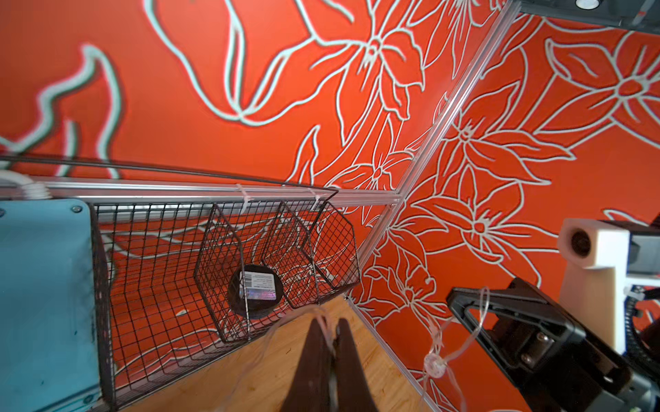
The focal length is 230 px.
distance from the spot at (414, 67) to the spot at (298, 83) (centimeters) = 28.1
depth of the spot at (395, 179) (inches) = 28.3
